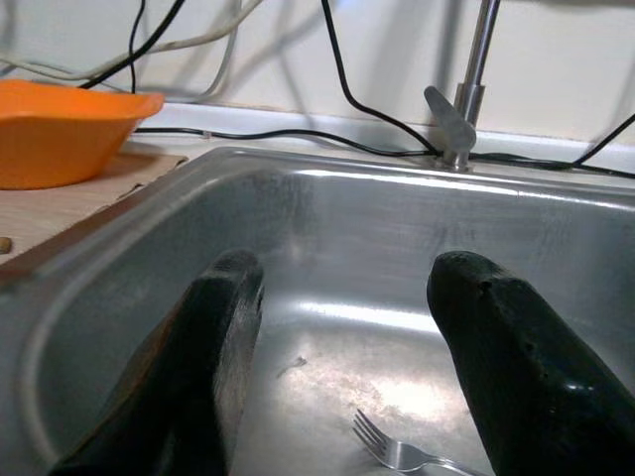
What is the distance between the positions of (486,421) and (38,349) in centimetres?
15.3

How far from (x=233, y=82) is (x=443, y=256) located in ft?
1.500

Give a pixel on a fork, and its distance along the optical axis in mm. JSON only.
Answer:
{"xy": [398, 451], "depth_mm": 321}

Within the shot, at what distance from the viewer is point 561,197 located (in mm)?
396

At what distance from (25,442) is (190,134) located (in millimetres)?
426

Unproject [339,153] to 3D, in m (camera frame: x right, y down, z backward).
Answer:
(0.024, -0.098, -0.475)

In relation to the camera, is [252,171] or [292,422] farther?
[252,171]

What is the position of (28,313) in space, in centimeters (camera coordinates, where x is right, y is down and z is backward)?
(-11.4, 3.1, -15.4)

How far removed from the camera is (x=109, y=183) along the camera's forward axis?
1.008 ft

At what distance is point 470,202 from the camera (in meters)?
0.410

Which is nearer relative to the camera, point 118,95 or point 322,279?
point 118,95

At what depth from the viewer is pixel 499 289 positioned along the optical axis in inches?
2.91

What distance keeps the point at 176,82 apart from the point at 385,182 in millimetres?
296

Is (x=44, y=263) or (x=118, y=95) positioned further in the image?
(x=118, y=95)

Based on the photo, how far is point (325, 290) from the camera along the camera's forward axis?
45.3cm

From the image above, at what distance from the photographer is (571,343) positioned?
62mm

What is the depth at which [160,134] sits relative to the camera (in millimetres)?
482

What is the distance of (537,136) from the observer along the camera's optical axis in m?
0.479
